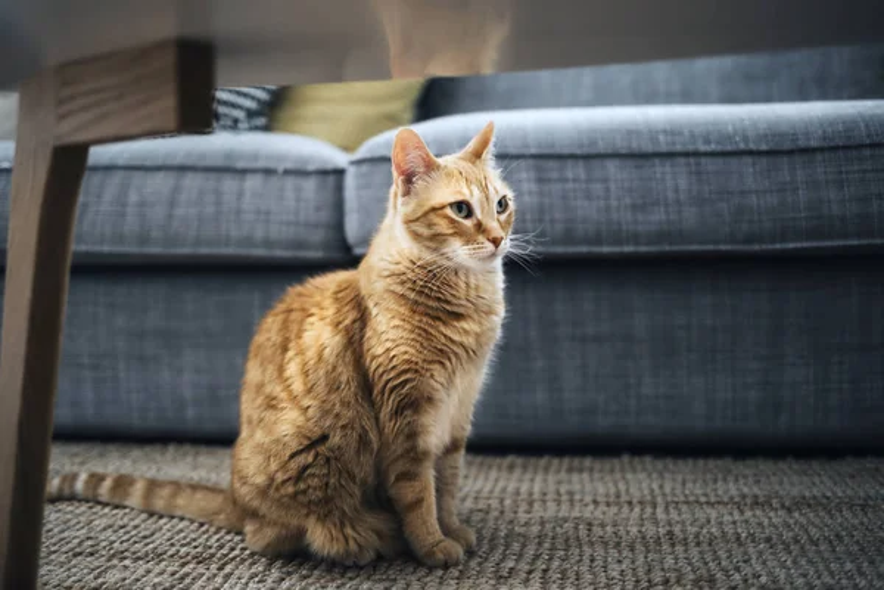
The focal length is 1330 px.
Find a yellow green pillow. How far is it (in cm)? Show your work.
Location: (346, 109)
Opposite edges: (270, 120), (416, 102)
Apparent size = sqrt((416 - 270)**2 + (120 - 102)**2) = 147 px
Real size ~ 25.3 cm
Distance = focal length * real size / apparent size = 1330 * 25.3 / 147 = 228.9 cm
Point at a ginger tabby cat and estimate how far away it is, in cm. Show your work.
Location: (363, 381)
Opposite edges: (257, 549), (491, 124)
Apparent size = sqrt((491 - 257)**2 + (549 - 124)**2) = 485 px
Real size ~ 52.1 cm
Distance = focal length * real size / apparent size = 1330 * 52.1 / 485 = 142.9 cm
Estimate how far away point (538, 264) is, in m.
1.78
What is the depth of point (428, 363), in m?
1.41
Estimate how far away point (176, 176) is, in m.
1.86
